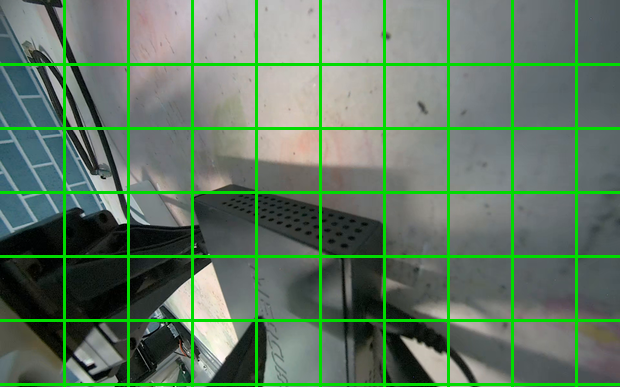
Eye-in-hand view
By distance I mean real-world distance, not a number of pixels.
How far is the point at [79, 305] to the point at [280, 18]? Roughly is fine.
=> 16 cm
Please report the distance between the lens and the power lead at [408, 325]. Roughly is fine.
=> 8 cm
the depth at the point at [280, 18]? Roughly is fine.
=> 8 cm
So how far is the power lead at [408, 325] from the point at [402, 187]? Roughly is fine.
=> 4 cm
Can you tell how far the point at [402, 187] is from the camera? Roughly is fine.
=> 7 cm
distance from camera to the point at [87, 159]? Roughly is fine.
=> 48 cm
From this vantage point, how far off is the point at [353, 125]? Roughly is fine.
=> 8 cm
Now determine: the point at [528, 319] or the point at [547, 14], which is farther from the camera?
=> the point at [528, 319]
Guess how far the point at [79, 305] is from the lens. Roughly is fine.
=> 11 cm
